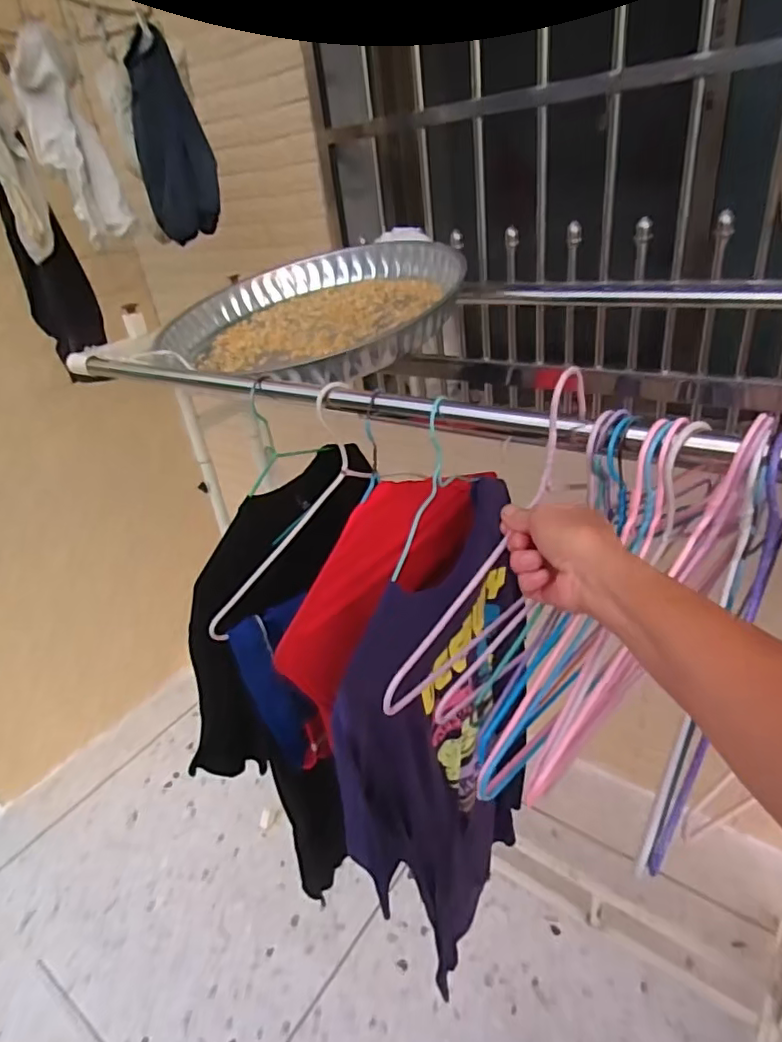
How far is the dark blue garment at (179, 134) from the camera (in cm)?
93.6
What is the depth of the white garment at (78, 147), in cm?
85.5
